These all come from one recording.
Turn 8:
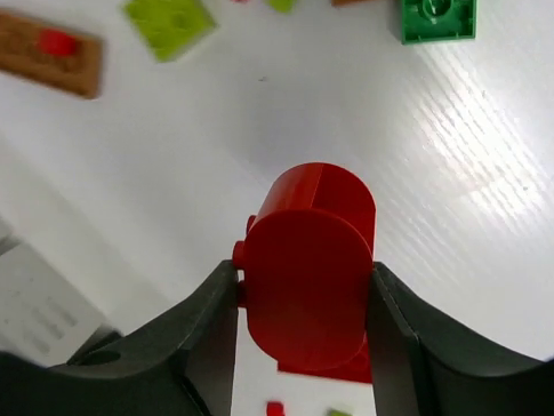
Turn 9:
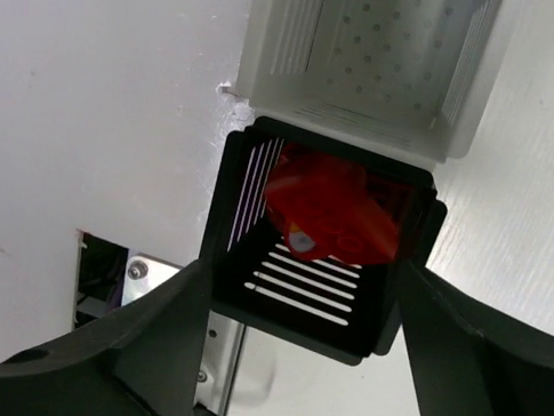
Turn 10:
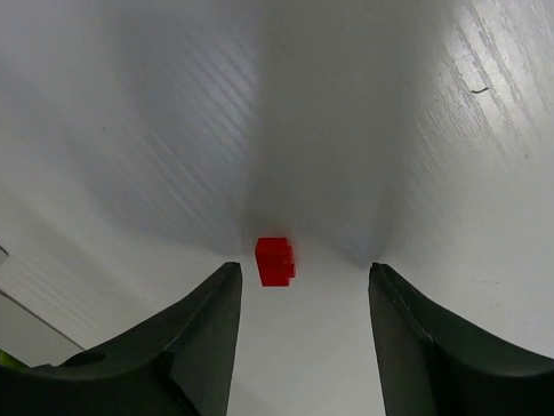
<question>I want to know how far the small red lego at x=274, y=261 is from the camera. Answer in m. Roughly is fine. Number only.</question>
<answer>0.15</answer>
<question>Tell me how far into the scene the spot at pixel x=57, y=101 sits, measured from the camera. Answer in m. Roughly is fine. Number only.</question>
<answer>0.13</answer>
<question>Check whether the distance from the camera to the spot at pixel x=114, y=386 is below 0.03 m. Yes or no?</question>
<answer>no</answer>
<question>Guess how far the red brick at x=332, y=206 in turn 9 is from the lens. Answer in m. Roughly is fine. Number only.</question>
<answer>0.20</answer>
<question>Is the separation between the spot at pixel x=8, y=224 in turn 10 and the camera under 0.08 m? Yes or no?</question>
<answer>no</answer>
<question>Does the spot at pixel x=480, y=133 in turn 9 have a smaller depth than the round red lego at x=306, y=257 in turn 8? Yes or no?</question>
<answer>no</answer>
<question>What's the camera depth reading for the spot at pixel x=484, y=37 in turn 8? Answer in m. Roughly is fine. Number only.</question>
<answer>0.21</answer>
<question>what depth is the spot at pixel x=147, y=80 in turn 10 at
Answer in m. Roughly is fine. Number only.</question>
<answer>0.13</answer>
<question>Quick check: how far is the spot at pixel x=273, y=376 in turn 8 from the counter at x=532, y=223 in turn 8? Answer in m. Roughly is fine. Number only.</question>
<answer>0.19</answer>
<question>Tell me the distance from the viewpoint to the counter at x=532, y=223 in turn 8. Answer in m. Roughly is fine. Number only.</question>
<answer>0.23</answer>
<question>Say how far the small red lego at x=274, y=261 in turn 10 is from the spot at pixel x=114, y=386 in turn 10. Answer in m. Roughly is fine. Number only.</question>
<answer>0.10</answer>
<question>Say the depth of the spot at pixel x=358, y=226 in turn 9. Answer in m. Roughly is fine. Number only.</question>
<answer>0.20</answer>
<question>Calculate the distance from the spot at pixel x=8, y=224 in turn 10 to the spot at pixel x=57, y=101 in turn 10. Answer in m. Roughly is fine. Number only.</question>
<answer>0.06</answer>
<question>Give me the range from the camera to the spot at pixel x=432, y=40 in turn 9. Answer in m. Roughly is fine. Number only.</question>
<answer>0.23</answer>
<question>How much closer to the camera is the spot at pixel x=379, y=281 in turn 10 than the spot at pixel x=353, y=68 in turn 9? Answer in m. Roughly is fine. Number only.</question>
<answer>0.13</answer>
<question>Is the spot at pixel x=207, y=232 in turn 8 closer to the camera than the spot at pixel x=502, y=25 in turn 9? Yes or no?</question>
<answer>no</answer>
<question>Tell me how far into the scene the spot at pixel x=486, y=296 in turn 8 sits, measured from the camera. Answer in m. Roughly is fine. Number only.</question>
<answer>0.25</answer>
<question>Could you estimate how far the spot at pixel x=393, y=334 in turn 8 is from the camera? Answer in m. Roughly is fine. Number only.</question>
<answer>0.10</answer>
